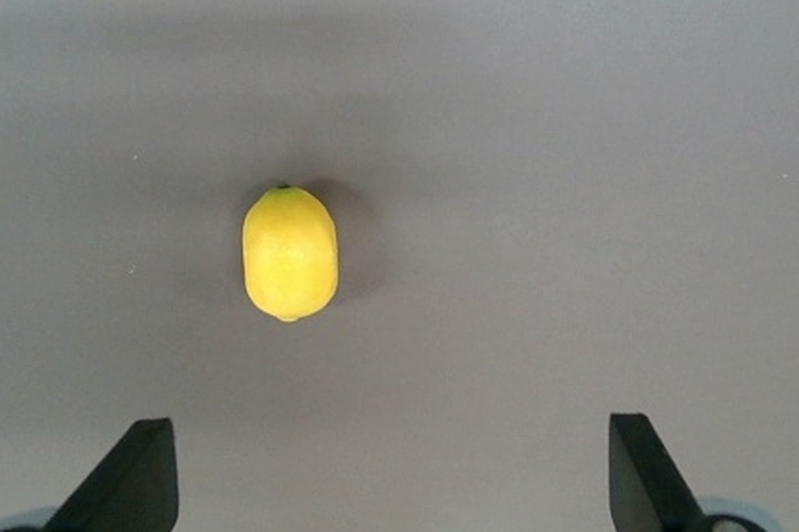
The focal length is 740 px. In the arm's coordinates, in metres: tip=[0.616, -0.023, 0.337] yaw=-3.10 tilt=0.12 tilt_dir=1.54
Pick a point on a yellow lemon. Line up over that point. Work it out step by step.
Yellow lemon: at (291, 253)
Spot straight below the gripper: (423, 132)
Error right in the picture ≈ -0.081 m
Error up in the picture ≈ -0.063 m
Picture right, in the arm's axes = (cos(yaw), sin(yaw)) = (cos(-3.10), sin(-3.10)) = (-0.999, -0.042)
Picture up, in the arm's axes = (-sin(yaw), cos(yaw)) = (0.042, -0.999)
Move = error right × picture right + error up × picture up = -0.081 × (-0.999, -0.042) + (-0.063) × (0.042, -0.999) = (0.078, 0.066) m
Target = tip + move = (0.616, -0.023) + (0.078, 0.066) = (0.694, 0.043) m
Distance to move = √(0.078² + 0.066²) = 0.102 m
Lined up before the move (within 0.02 m)? 0.102 ≥ 0.02, so no
